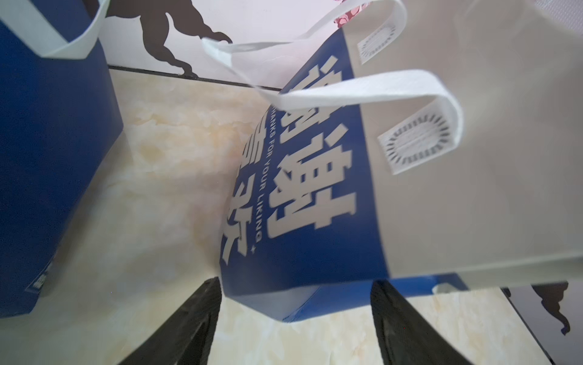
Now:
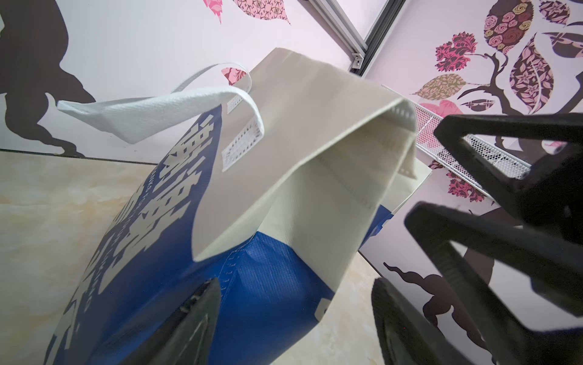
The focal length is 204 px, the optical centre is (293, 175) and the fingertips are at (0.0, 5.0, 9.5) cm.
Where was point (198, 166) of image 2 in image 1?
[340, 138]
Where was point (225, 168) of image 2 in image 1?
[395, 170]
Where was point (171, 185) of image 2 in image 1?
[307, 148]
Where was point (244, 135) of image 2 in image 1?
[415, 127]
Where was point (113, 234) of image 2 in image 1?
[254, 175]
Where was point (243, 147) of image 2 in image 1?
[419, 147]
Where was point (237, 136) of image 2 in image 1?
[402, 124]
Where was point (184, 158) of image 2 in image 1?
[309, 112]
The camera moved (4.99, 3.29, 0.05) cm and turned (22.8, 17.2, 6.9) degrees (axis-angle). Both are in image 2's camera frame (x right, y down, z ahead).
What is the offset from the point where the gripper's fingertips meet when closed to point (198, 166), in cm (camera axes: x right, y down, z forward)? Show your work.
In image 1: (340, 138)
Lens distortion: small
Corrected for the turn = (340, 138) rotated by (-22.8, -17.2, -6.9) degrees = (278, 219)
Disparity in x = 278 - 198 = 80 px
Pixels from centre = 278 - 293 = -15 px
Depth = (focal length * move right - pixels from centre * move ahead) / disparity = (204 * 4.99 - (-15) * 0.05) / 80 = (1017.96 - (-0.75)) / 80 = 1018.71 / 80 = 12.7 cm
Right of the camera = (x - centre x) * depth / focal length = (198 - 293) * 12.7 / 204 = -5.9 cm
Down from the camera = (y - centre y) * depth / focal length = (166 - 175) * 12.7 / 204 = -0.6 cm
From the fingertips = (right, down, depth) - fingertips = (-5.9, -0.6, 12.7) - (0.0, 5.0, 9.5) = (-5.9, -5.6, 3.2) cm
Would closing now pinch that exact spot? no
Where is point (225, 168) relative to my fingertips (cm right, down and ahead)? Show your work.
In image 1: (395, 170)
Lens distortion: small
Corrected for the turn = (395, 170) rotated by (-22.8, -17.2, -6.9) degrees = (333, 243)
Disparity in x = 333 - 225 = 108 px
Pixels from centre = 333 - 293 = 40 px
Depth = (focal length * move right - pixels from centre * move ahead) / disparity = (204 * 4.99 - 40 * 0.05) / 108 = (1017.96 - 2) / 108 = 1015.96 / 108 = 9.4 cm
Right of the camera = (x - centre x) * depth / focal length = (225 - 293) * 9.4 / 204 = -3.1 cm
Down from the camera = (y - centre y) * depth / focal length = (168 - 175) * 9.4 / 204 = -0.3 cm
From the fingertips = (right, down, depth) - fingertips = (-3.1, -0.3, 9.4) - (0.0, 5.0, 9.5) = (-3.1, -5.3, -0.1) cm
Would closing now pinch that exact spot? no
